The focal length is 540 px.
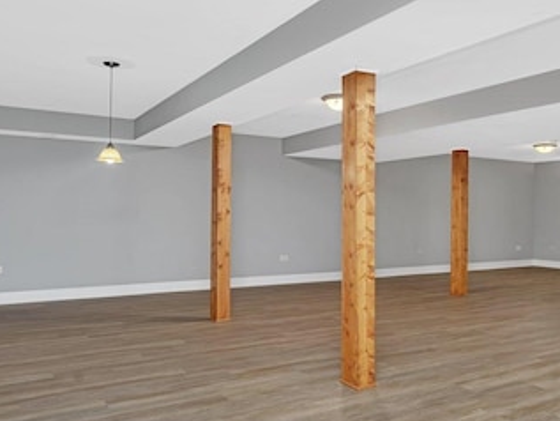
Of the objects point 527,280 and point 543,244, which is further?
point 543,244

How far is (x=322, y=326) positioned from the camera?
6208 mm

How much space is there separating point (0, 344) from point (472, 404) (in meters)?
4.56

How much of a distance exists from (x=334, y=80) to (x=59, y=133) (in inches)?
189

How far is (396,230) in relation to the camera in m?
11.0

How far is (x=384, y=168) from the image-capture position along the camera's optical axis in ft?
35.9

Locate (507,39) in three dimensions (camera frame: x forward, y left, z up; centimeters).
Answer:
(376, -166, 124)

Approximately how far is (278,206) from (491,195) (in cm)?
544

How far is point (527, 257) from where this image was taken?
12645 millimetres

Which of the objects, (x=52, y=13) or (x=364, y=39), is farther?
(x=52, y=13)

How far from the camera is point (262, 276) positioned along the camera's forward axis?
32.1ft

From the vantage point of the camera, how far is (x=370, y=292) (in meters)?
4.00

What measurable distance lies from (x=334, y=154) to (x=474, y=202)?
13.6ft

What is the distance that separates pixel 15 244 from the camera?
8200mm

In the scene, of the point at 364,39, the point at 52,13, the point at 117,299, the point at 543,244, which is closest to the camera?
the point at 364,39

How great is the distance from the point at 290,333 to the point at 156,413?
244 centimetres

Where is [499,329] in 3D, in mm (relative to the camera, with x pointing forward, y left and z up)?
(5787, -2473, -1342)

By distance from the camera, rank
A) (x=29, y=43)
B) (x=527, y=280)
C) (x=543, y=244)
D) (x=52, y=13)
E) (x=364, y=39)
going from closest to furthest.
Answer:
(x=364, y=39) → (x=52, y=13) → (x=29, y=43) → (x=527, y=280) → (x=543, y=244)

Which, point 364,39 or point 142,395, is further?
point 142,395

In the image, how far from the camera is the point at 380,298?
322 inches

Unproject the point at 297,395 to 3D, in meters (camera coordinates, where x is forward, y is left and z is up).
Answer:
(3.86, -0.14, -1.32)

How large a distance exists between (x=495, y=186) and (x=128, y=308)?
866 centimetres

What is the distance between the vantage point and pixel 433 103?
639cm
